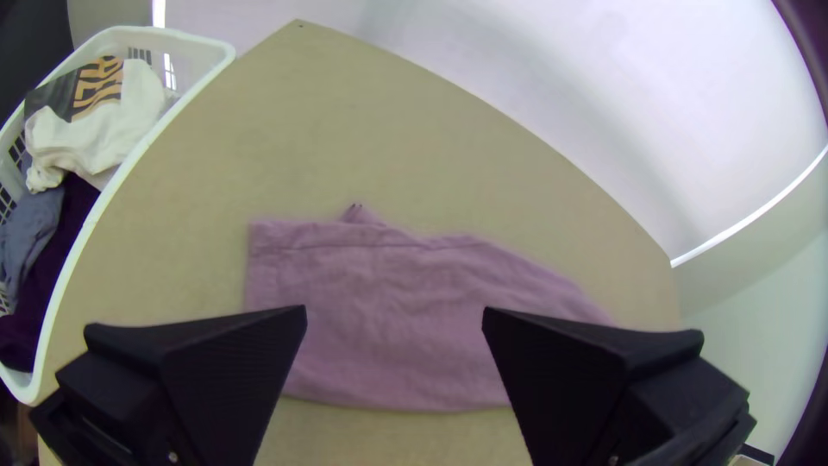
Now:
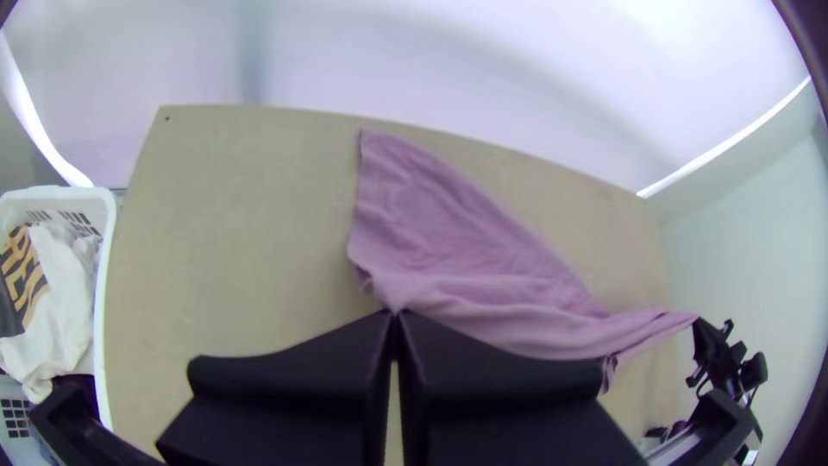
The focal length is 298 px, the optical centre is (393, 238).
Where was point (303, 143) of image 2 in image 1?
[404, 78]
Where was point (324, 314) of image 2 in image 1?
[394, 174]
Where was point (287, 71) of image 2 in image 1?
[400, 38]
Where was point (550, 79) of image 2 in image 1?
[598, 107]
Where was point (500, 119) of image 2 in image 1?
[553, 136]
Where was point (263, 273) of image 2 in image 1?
[352, 128]
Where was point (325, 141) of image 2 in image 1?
[421, 84]
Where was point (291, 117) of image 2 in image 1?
[399, 62]
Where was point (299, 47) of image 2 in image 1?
[417, 21]
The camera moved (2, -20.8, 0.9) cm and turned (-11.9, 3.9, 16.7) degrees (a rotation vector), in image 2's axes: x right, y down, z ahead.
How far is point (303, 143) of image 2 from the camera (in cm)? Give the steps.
Same point in image 1: (404, 78)
Lens distortion: too large to triangulate
Depth by eye ~ 35.5 cm
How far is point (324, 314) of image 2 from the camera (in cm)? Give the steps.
Same point in image 1: (394, 174)
Lens distortion: small
With the camera's turn undone = (394, 174) rotated by (11.9, -3.9, -16.7) degrees = (344, 111)
Disparity in y = 111 - 314 = -203 px
Pixels from centre = 111 - 238 = -127 px
Depth = (focal length * move down - pixels from centre * move ahead) / disparity = (298 * (-20.8) - (-127) * 0.9) / (-203) = (-6198.4 - (-114.3)) / (-203) = -6084.1 / (-203) = 30.0 cm
